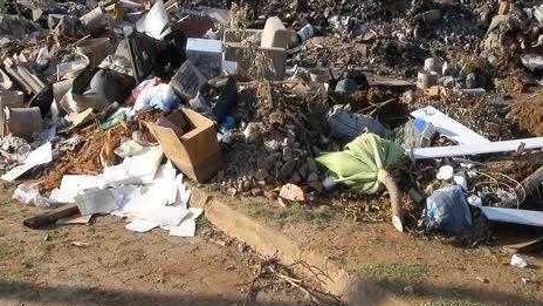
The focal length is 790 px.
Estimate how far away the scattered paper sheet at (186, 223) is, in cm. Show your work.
Edge pixels: (168, 234), (203, 211)
Actual size ≈ 26.1 cm
Size in pixels = √((203 - 168)² + (234 - 211)²) = 42 px
Depth = focal length · actual size / size in pixels = 790 · 26.1 / 42 = 490.9 cm
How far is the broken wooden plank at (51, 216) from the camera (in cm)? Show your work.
Edge pixels: (23, 226), (77, 206)
Actual size ≈ 37.0 cm
Size in pixels = √((77 - 23)² + (226 - 206)²) = 58 px
Depth = focal length · actual size / size in pixels = 790 · 37.0 / 58 = 504.0 cm
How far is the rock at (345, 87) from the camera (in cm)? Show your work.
Edge pixels: (335, 86), (357, 86)
Actual size ≈ 20.3 cm
Size in pixels = 357 - 335 = 22 px
Depth = focal length · actual size / size in pixels = 790 · 20.3 / 22 = 729.0 cm
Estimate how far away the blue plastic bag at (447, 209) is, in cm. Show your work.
Edge pixels: (450, 184), (450, 234)
Actual size ≈ 28.5 cm
Size in pixels = 234 - 184 = 50 px
Depth = focal length · actual size / size in pixels = 790 · 28.5 / 50 = 450.3 cm
